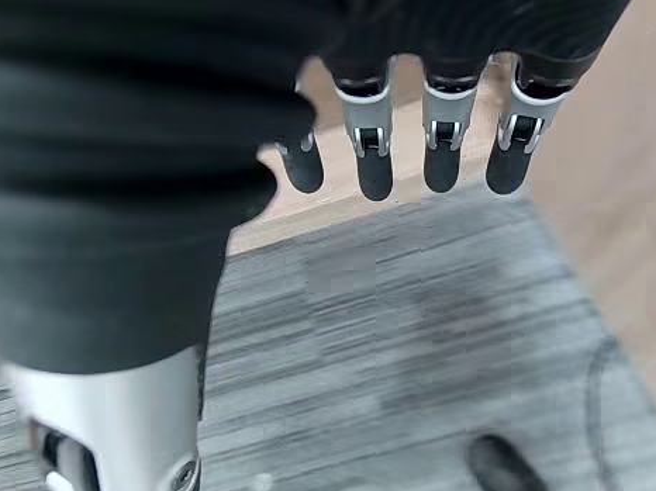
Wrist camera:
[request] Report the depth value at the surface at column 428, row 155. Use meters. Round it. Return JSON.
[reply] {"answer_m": 0.17}
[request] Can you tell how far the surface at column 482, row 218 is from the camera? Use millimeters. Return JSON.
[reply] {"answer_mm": 638}
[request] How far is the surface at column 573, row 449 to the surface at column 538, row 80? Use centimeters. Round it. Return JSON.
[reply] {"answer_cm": 56}
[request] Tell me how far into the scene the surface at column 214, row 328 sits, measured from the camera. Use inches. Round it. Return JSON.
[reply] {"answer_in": 26}
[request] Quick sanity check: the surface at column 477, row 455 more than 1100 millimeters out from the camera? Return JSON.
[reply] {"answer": false}
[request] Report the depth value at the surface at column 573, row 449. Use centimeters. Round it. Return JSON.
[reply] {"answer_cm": 52}
